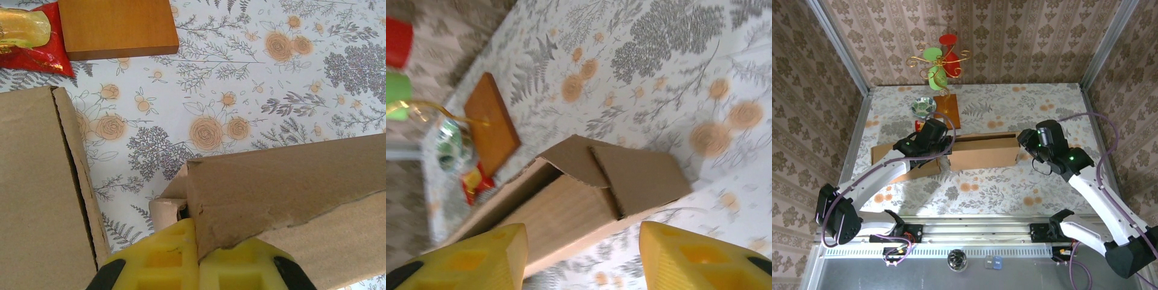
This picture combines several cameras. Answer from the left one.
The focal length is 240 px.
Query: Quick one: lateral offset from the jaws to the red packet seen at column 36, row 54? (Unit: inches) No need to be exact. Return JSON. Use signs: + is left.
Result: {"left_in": 6}
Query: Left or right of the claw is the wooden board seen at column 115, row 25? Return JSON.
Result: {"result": "left"}
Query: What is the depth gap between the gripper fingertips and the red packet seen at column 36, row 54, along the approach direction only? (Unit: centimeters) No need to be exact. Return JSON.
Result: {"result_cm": 17}
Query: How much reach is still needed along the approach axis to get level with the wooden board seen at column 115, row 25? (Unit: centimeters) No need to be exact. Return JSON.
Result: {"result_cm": 22}
